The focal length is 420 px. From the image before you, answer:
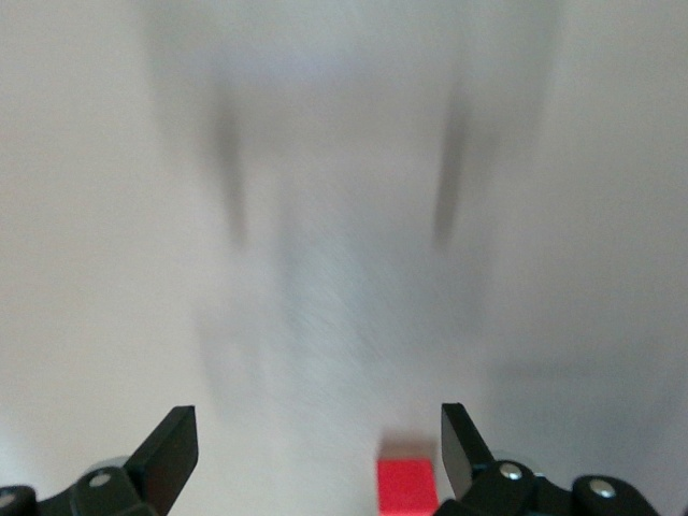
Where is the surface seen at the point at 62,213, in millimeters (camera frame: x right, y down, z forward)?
(-142, -23, 206)

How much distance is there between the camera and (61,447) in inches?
11.19

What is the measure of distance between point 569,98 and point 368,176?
0.307 feet

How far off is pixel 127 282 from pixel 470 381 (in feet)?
0.68

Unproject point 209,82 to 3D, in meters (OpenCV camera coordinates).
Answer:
(-0.059, -0.076, 0.178)

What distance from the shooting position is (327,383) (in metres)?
0.26

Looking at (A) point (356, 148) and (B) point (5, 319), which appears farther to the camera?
(B) point (5, 319)

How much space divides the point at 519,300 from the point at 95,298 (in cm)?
23.4

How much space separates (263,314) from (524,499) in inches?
6.50

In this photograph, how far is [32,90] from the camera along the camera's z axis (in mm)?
181

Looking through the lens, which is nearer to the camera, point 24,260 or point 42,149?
point 42,149

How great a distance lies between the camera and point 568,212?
203 millimetres

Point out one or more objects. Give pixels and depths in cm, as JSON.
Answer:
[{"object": "red cube", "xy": [409, 485], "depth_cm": 27.6}]

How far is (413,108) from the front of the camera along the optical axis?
7.18 inches

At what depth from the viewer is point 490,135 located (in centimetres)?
18.7

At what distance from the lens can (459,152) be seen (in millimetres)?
191

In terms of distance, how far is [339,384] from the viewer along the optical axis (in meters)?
0.26

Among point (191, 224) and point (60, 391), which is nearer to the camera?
point (191, 224)
